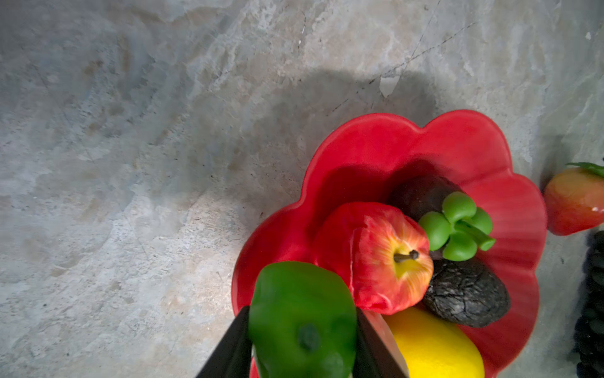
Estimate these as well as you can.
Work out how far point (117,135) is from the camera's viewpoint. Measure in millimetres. Approximately 139 mm.
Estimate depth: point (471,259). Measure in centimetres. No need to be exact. Approximately 17 cm.
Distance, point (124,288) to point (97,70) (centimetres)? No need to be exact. Approximately 14 cm.
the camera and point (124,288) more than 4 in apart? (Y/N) Y.
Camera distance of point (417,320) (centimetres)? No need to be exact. Approximately 16 cm.
